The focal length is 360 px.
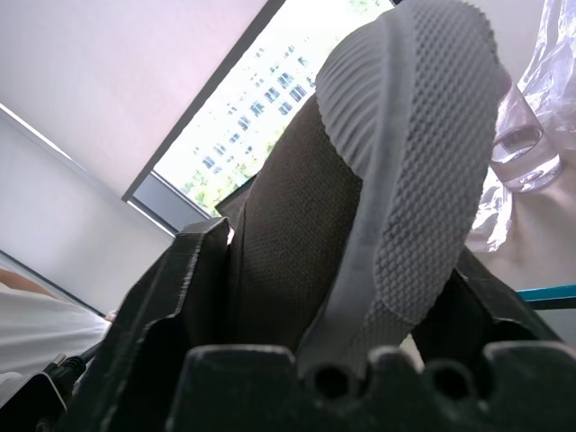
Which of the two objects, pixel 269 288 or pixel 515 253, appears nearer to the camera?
pixel 269 288

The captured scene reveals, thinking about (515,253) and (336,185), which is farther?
(515,253)

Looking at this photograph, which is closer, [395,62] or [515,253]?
[395,62]

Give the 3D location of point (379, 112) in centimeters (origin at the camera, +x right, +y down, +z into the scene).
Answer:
(1.6, -1.7, 6.0)

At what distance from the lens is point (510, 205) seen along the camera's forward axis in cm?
38.5

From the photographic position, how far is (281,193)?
0.237 feet

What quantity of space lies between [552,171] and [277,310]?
412 mm

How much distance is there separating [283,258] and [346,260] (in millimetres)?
14

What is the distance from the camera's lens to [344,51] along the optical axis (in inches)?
2.74

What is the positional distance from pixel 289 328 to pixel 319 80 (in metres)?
0.051

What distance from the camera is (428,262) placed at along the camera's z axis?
6.0 centimetres

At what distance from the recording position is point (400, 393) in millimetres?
52

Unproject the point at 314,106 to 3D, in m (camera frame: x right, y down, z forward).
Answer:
(0.006, -0.022, 0.073)

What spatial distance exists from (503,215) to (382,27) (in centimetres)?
38.7

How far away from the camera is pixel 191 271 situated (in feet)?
0.218

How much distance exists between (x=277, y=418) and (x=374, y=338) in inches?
0.99

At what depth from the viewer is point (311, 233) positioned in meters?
0.069

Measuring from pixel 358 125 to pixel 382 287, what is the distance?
0.029 meters

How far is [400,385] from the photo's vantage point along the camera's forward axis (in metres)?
0.053

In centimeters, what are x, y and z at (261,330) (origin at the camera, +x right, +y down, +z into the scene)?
(-0.5, 2.5, 7.7)

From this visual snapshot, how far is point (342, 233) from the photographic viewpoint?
0.067 meters
